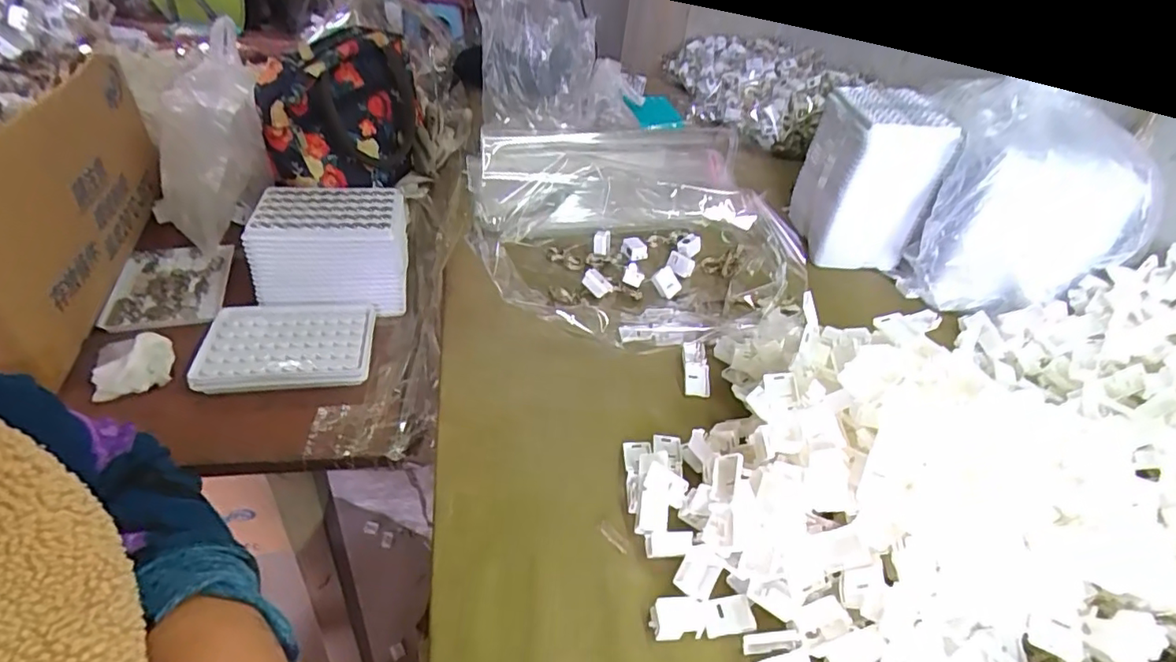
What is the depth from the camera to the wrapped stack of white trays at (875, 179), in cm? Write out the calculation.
Opposite edges: (905, 89), (838, 268)
Real size parallel to the image plane ≈ 21.3 cm
Apparent size = √((905 - 838)² + (268 - 89)²) = 191 px
Focal length ≈ 580 px
Depth = focal length · real size / apparent size = 580 · 21.3 / 191 = 64.7 cm
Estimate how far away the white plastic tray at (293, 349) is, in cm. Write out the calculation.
Opposite edges: (196, 351), (373, 341)
Real size parallel to the image plane ≈ 15.2 cm
Apparent size = √((373 - 196)² + (351 - 341)²) = 177 px
Depth = focal length · real size / apparent size = 580 · 15.2 / 177 = 49.8 cm
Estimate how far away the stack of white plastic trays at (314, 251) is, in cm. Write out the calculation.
Opposite edges: (242, 245), (407, 245)
Real size parallel to the image plane ≈ 15.8 cm
Apparent size = 407 - 242 = 165 px
Depth = focal length · real size / apparent size = 580 · 15.8 / 165 = 55.5 cm
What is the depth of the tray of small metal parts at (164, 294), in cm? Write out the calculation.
Opposite edges: (96, 326), (234, 246)
Real size parallel to the image plane ≈ 15.2 cm
Apparent size = √((234 - 96)² + (326 - 246)²) = 160 px
Depth = focal length · real size / apparent size = 580 · 15.2 / 160 = 55.1 cm
